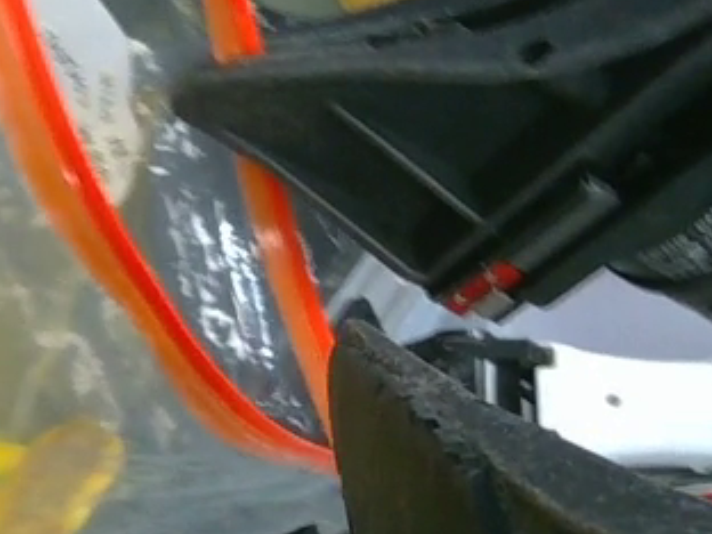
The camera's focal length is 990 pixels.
**Could you check which is nearer to the camera, the spot at [635, 265] or the spot at [658, 124]?
1) the spot at [658, 124]
2) the spot at [635, 265]**
1

**What distance separates the spot at [446, 514] from the camera?
1) 9.8 centimeters
2) 20.7 centimeters**
1

**Now find how far the spot at [635, 265] is from the spot at [446, 514].
1) 12.7 centimeters
2) 18.6 centimeters**
2

**How far back from the lens is the spot at [400, 195]?
1) 54.1 centimeters
2) 25.5 centimeters
3) 17.5 centimeters
4) 37.1 centimeters**
2

**17 centimeters: is the spot at [243, 119] farther than that from the camera?
1) No
2) Yes**
2

